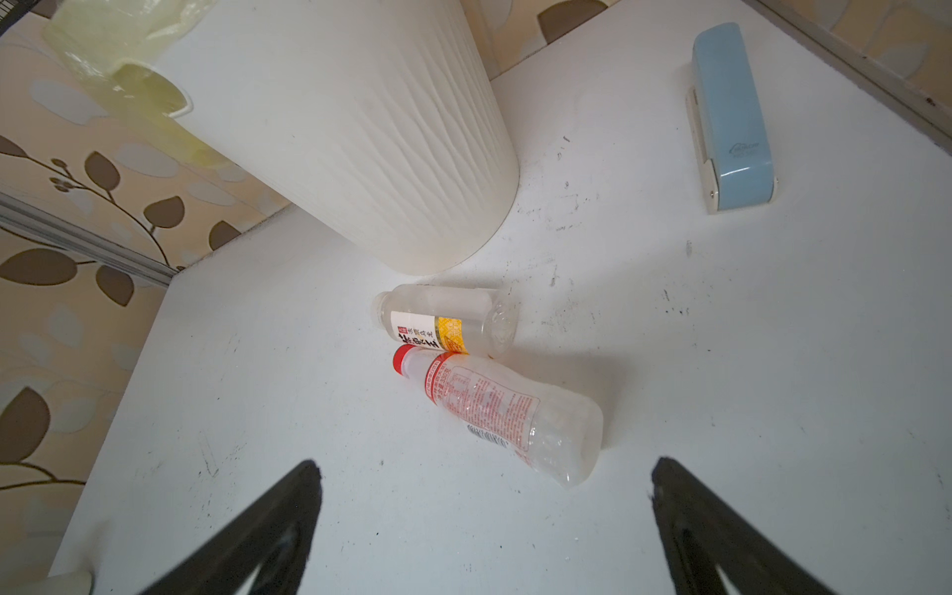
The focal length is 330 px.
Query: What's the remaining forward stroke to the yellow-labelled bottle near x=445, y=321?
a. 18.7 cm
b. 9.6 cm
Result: a
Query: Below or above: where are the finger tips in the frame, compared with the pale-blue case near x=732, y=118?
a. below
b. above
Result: a
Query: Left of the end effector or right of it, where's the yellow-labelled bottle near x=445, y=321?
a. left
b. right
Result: a
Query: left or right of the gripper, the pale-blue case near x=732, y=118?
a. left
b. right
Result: b
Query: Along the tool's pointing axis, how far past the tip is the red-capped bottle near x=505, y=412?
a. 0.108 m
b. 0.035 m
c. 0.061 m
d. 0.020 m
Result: a
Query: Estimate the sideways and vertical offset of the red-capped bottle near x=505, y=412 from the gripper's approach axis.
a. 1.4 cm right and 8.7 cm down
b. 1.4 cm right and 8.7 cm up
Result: a
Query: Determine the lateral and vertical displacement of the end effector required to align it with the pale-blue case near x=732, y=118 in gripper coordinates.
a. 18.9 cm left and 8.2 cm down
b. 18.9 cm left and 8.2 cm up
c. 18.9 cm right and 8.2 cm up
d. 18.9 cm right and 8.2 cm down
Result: c
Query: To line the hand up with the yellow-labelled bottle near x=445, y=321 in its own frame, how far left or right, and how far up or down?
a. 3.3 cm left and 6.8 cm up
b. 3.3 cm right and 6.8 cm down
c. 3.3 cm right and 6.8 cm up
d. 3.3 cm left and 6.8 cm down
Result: d
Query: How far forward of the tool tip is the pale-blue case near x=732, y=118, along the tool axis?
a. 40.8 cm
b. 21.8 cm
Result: b
